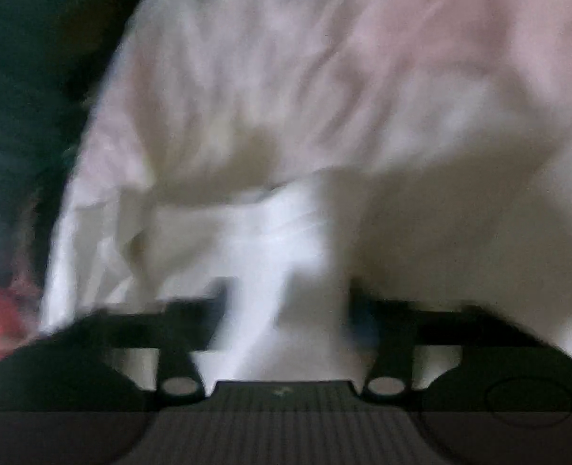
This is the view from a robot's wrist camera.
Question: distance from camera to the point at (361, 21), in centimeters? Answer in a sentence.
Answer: The point at (361, 21) appears at a camera distance of 20.0 cm.

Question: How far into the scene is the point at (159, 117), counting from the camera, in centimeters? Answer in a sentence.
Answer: Measured from the camera, the point at (159, 117) is 36.2 cm away.

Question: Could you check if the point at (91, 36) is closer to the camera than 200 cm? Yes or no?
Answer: Yes

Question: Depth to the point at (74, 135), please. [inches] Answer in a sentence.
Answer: The distance between the lens and the point at (74, 135) is 39.7 in.

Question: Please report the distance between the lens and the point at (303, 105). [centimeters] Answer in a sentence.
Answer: The distance between the lens and the point at (303, 105) is 22.6 cm.

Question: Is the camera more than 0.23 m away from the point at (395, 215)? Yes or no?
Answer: No

